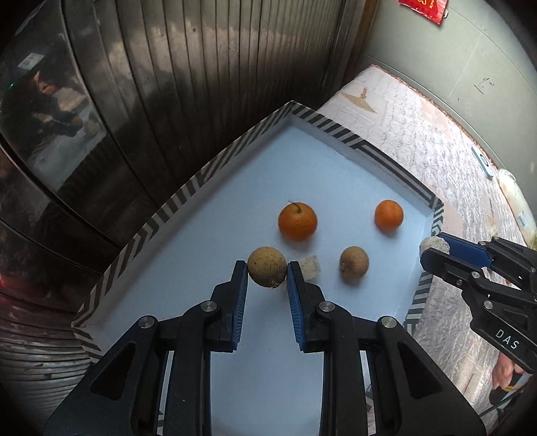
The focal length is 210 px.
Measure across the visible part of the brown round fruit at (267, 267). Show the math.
Real size ≈ 2.4 cm
Opposite edges: (267, 247), (267, 287)
Size in pixels = 287 − 247 = 40 px
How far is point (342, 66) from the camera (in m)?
0.56
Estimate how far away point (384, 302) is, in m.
0.16
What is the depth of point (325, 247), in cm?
18.2
